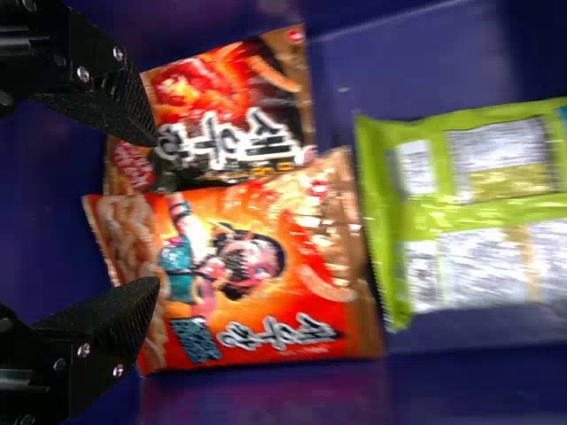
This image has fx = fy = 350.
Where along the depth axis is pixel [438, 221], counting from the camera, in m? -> around 0.238 m
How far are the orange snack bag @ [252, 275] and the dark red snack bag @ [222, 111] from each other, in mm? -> around 142 mm
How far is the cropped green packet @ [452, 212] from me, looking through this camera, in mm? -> around 237 mm
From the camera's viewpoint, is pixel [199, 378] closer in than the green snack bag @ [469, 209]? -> nope
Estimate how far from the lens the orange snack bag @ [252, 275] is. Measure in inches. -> around 10.2 in
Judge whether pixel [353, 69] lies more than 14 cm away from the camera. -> yep
